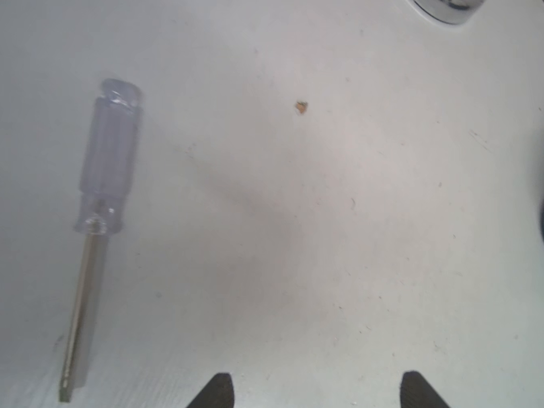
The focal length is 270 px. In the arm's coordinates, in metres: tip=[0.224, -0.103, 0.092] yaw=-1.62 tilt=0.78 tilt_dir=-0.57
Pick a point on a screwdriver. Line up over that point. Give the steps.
Screwdriver: at (95, 218)
Spot straight below the gripper: (241, 332)
Gap right in the image: about -0.079 m
Gap up in the image: about 0.060 m
Image right, in the arm's axes = (cos(yaw), sin(yaw)) = (cos(-1.62), sin(-1.62)) = (-0.049, -0.999)
Image up, in the arm's axes = (-sin(yaw), cos(yaw)) = (0.999, -0.049)
Move = gap right * image right + gap up * image up = -0.079 * (-0.049, -0.999) + 0.060 * (0.999, -0.049) = (0.064, 0.076) m
Goal = tip + move = (0.224, -0.103) + (0.064, 0.076) = (0.288, -0.027) m
Length of the move = sqrt(0.064^2 + 0.076^2) = 0.099 m
Lined up to begin with (within 0.02 m)? 0.099 >= 0.02, so no
